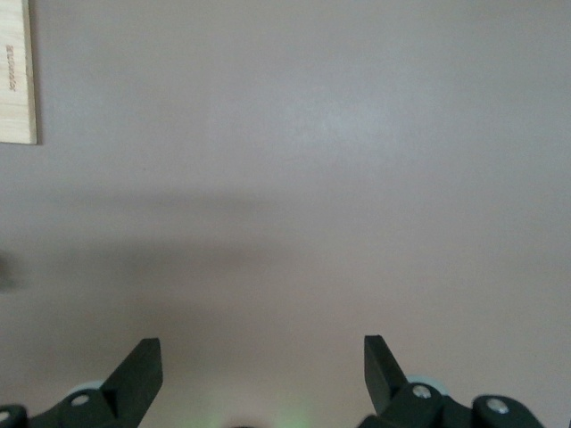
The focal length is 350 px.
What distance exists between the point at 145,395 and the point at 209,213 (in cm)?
49.8

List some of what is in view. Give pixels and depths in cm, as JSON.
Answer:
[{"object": "table", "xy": [263, 366], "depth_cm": 67.2}]

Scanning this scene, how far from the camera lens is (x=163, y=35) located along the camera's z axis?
1.861 feet

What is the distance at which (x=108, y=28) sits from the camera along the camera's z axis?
564mm

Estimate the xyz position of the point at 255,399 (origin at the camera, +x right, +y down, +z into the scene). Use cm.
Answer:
(-6.4, 36.8, 68.4)

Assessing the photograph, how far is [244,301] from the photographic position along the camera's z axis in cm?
64.9

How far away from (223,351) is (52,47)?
0.61 meters

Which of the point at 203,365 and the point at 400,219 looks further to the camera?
the point at 203,365

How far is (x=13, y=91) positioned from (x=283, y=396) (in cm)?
72.9

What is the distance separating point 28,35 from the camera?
557 mm

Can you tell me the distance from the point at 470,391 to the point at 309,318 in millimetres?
368

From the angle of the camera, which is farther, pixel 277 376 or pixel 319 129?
pixel 277 376

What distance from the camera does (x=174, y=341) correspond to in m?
0.66

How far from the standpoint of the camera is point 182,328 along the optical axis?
655 millimetres

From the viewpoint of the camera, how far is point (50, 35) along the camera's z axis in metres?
0.56

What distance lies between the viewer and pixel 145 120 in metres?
0.59

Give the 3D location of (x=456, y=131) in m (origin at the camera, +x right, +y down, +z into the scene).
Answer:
(0.296, -0.147, 0.603)
